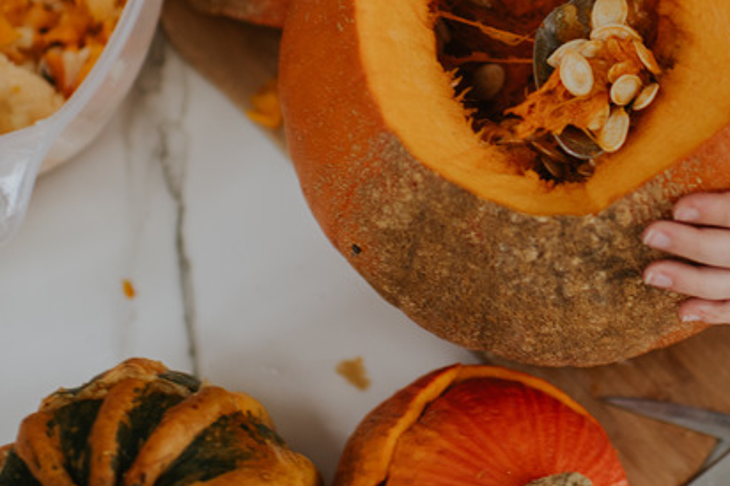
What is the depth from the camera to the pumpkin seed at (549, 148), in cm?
58.5
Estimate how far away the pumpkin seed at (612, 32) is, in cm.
55.9
